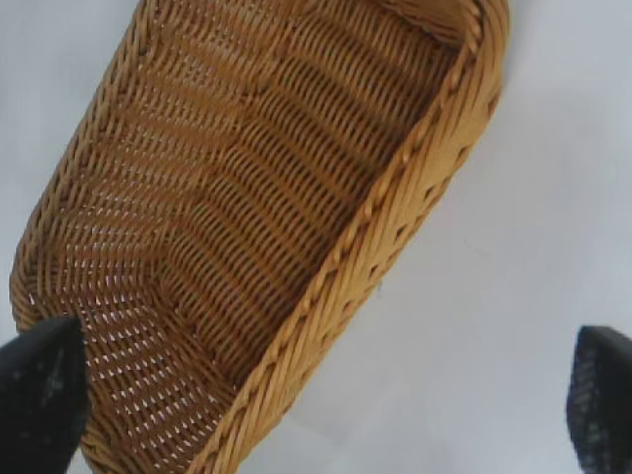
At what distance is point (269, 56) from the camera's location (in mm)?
372

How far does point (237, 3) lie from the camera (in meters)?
0.35

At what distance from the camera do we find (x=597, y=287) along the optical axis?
0.28 metres

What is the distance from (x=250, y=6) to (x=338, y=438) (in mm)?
227

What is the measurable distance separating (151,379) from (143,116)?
139 mm

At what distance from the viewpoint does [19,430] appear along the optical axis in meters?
0.10

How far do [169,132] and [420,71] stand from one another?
0.474ft

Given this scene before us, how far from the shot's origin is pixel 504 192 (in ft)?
1.00

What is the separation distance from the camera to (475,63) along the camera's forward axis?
0.771 ft

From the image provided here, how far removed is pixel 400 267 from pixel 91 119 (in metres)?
0.18

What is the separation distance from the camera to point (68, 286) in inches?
15.01

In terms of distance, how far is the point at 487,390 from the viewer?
30.3 cm

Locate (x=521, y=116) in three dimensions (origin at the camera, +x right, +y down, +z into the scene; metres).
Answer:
(0.092, -0.054, 0.302)

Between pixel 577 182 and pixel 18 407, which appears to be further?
pixel 577 182

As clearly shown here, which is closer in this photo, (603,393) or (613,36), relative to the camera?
(603,393)

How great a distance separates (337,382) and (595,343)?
244 mm

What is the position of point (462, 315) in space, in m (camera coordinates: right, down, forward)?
(0.067, 0.036, 0.312)

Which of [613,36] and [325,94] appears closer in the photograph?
[613,36]

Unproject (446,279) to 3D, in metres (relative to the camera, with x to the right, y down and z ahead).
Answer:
(0.061, 0.020, 0.318)

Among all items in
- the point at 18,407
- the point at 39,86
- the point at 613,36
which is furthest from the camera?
the point at 39,86

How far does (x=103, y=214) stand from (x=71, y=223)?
1.7cm

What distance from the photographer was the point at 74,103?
1.627 ft

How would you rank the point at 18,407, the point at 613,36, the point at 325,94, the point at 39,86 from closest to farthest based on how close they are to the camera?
the point at 18,407, the point at 613,36, the point at 325,94, the point at 39,86
